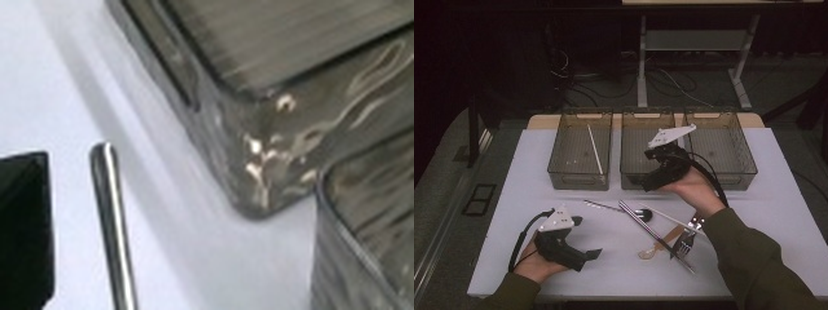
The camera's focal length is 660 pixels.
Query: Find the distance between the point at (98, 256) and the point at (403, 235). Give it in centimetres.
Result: 11.2 centimeters.
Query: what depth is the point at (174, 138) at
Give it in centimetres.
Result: 28.0 centimeters.
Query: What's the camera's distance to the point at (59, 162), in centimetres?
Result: 27.7 centimeters.
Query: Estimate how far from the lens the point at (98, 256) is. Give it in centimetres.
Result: 25.1 centimeters.
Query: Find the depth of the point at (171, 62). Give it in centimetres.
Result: 24.5 centimeters.
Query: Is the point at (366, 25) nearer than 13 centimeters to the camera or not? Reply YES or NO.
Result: NO.
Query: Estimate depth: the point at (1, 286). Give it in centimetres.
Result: 8.3 centimeters.
